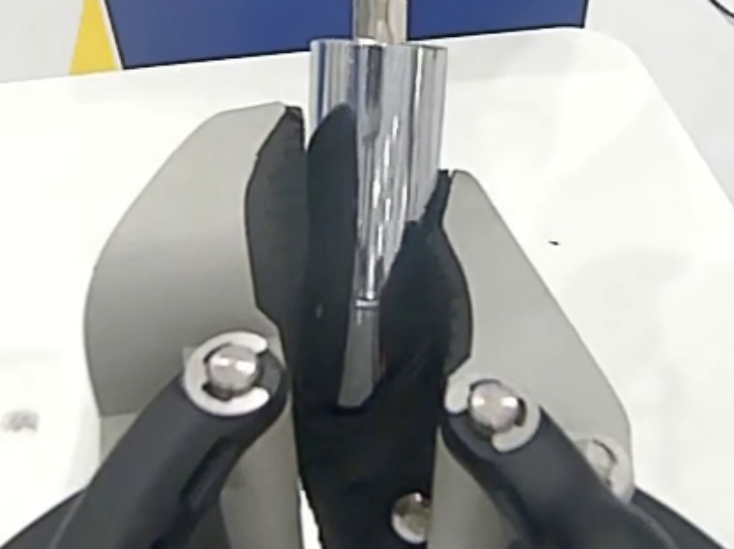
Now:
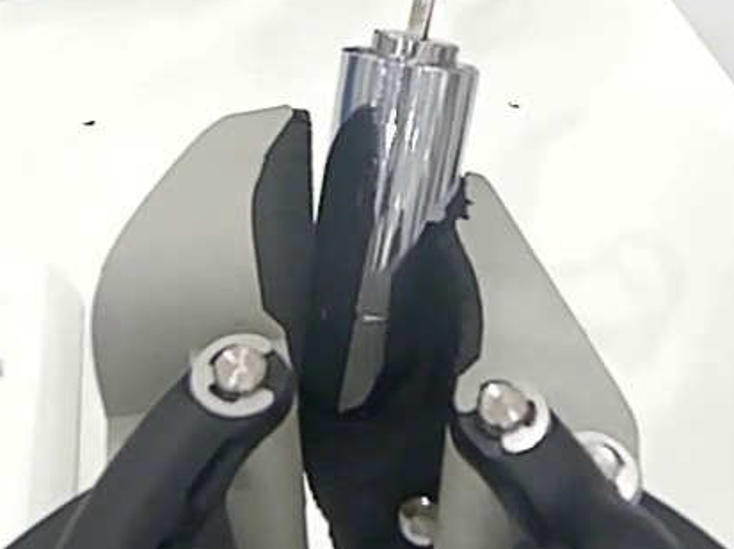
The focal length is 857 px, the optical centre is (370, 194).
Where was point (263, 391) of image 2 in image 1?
moved
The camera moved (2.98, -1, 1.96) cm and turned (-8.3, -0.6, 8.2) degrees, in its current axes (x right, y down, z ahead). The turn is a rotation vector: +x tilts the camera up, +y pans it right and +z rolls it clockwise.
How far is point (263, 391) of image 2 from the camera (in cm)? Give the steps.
Same point in image 1: it moved, so can't triangulate
Depth by eye: about 8.3 cm
